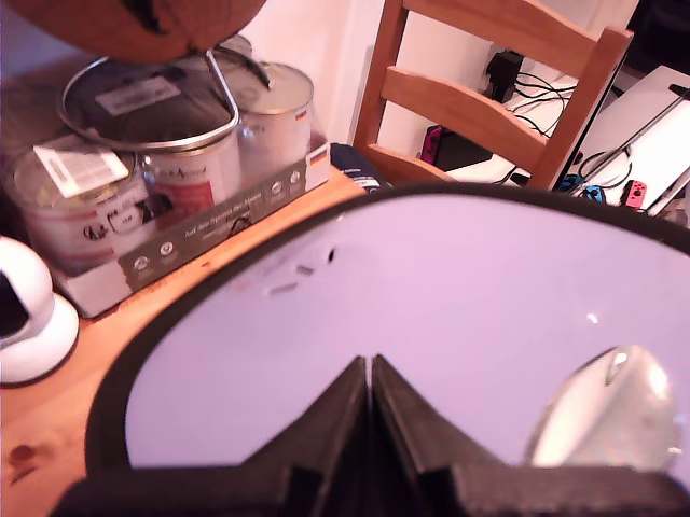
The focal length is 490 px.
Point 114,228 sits 16.4 inches from the camera.
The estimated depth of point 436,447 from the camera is 3.3 inches.
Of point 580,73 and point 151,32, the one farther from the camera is point 580,73.
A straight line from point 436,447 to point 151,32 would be 14.7 inches long.
